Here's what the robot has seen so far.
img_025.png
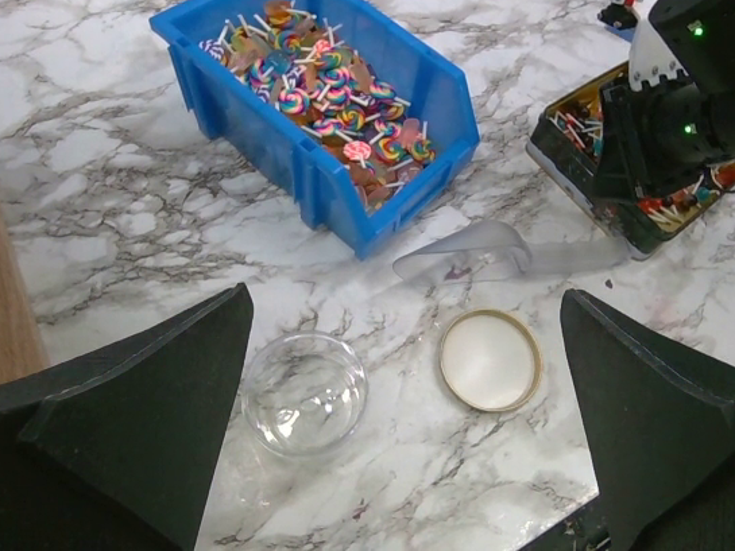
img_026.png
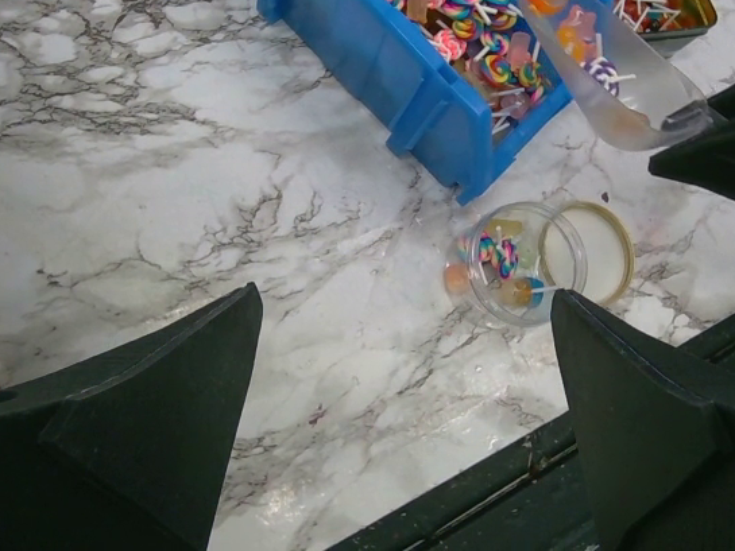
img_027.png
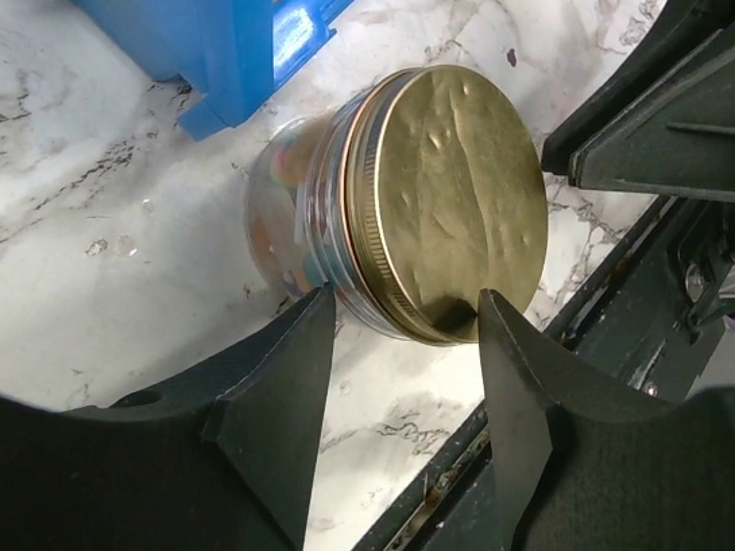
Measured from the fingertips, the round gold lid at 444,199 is 3.0 centimetres away.
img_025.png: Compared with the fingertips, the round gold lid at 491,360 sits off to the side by 5.8 centimetres to the right.
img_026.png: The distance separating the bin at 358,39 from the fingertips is 23.7 centimetres.
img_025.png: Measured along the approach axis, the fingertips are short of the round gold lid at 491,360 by 12.0 centimetres.
